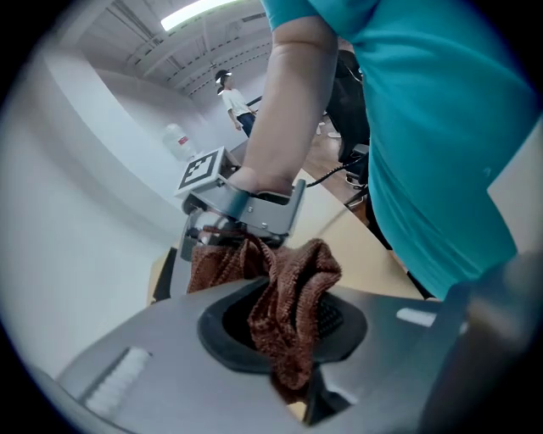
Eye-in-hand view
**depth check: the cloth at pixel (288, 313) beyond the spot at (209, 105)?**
No

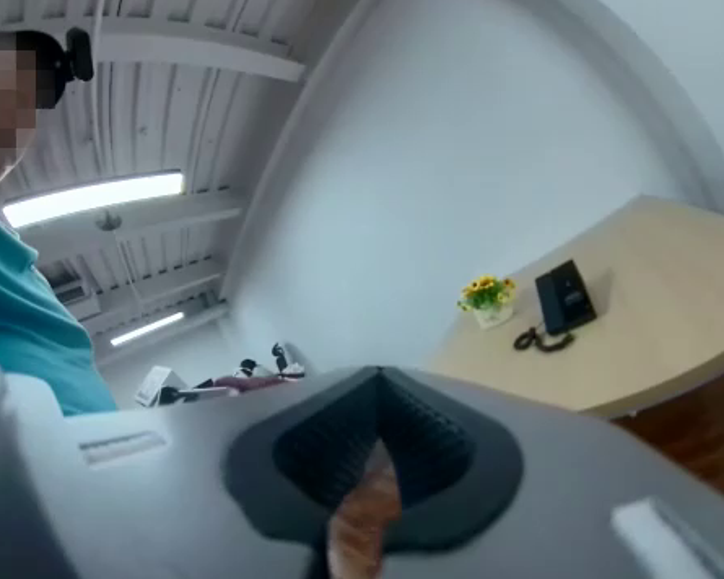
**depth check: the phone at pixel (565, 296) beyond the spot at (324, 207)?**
No

